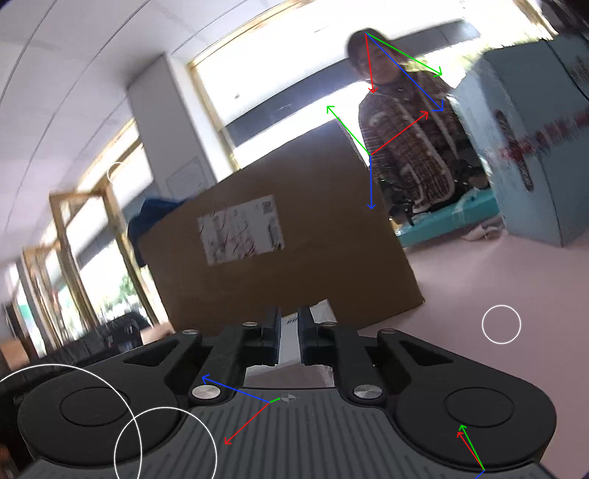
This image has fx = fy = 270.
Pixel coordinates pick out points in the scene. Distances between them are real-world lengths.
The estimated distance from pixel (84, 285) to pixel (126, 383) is 118.4 in.
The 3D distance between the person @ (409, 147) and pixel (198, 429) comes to 43.6 in.
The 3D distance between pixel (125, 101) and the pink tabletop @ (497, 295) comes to 113.2 in.
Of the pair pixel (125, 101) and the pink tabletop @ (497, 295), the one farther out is pixel (125, 101).
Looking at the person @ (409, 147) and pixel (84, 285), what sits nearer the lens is the person @ (409, 147).
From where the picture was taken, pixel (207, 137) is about 73.3 in away.
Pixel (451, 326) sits 10.5 in from the camera.
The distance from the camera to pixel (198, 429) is 1.8 in.
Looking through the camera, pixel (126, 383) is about 2.1 in away.
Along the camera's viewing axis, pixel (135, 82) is 71.0 in out.
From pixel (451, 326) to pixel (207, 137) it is 78.5 in.
